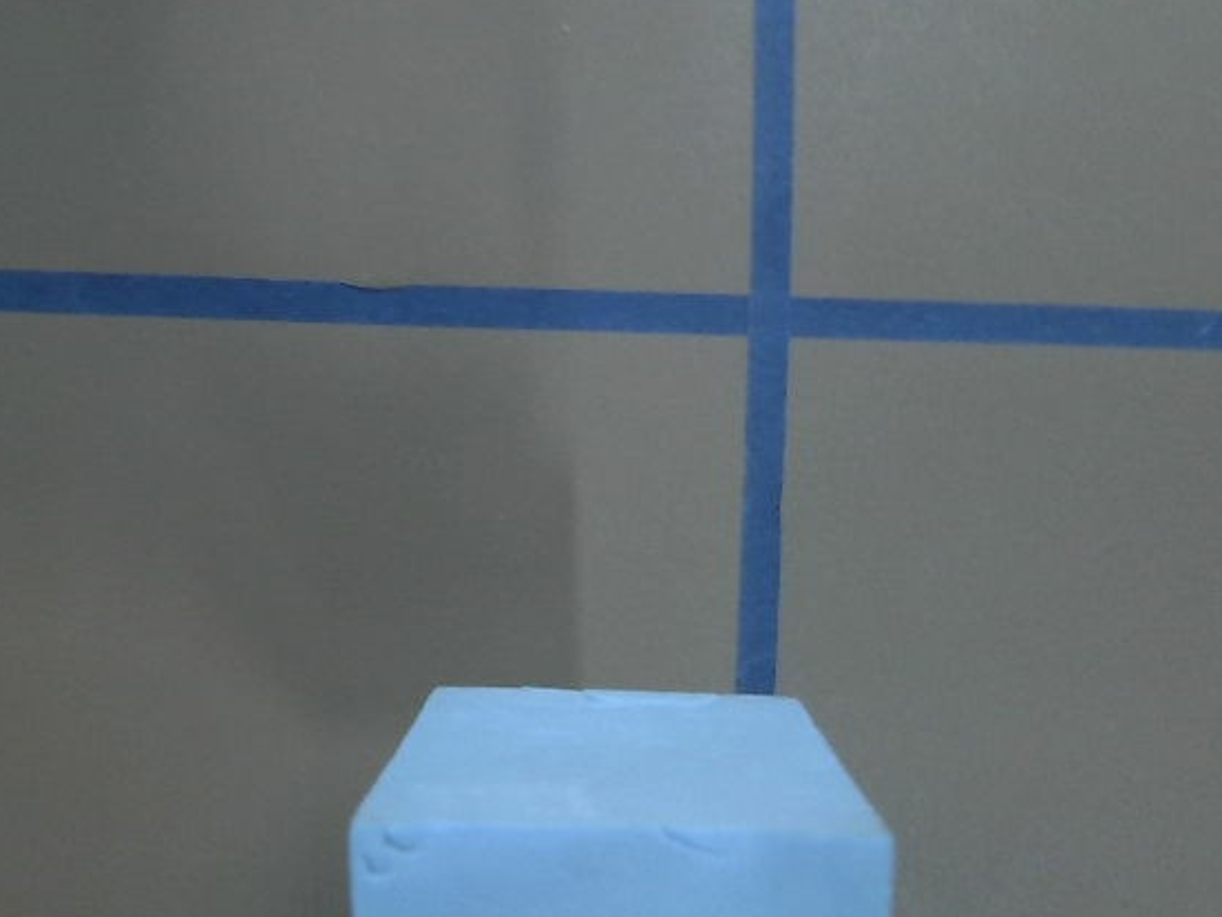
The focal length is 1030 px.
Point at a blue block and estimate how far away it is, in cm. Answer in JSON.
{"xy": [557, 842], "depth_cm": 12.9}
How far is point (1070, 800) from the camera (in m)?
0.250
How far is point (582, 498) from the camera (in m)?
0.244
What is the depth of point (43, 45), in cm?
23.6
